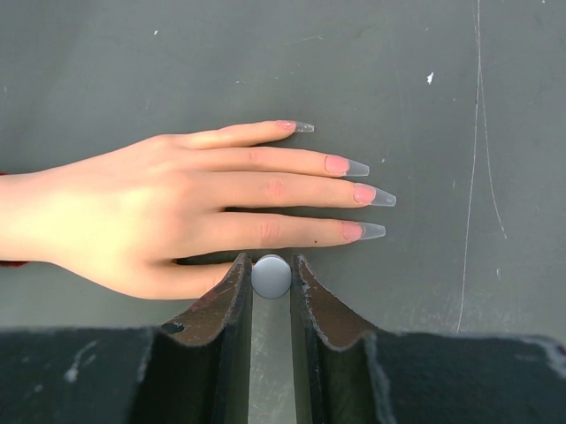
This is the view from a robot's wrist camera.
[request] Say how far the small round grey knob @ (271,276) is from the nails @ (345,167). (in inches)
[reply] 3.0 in.
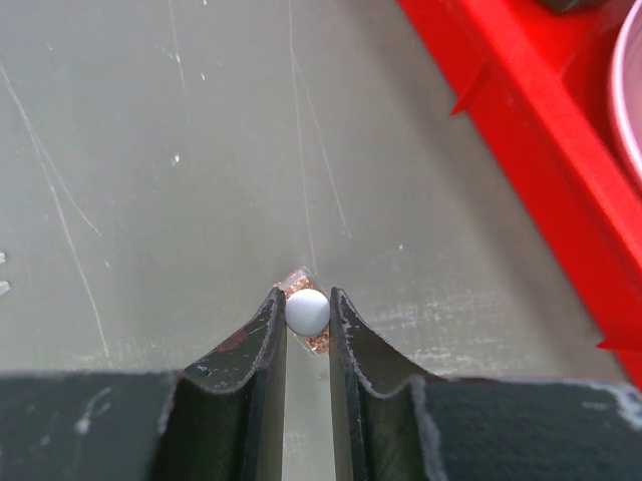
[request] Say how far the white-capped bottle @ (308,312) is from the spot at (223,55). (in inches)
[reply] 7.0 in.
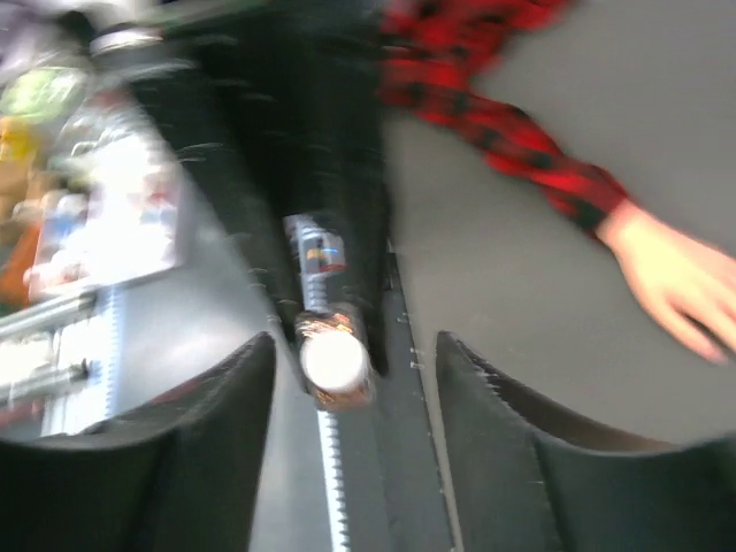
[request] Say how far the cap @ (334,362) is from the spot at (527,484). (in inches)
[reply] 2.2 in.
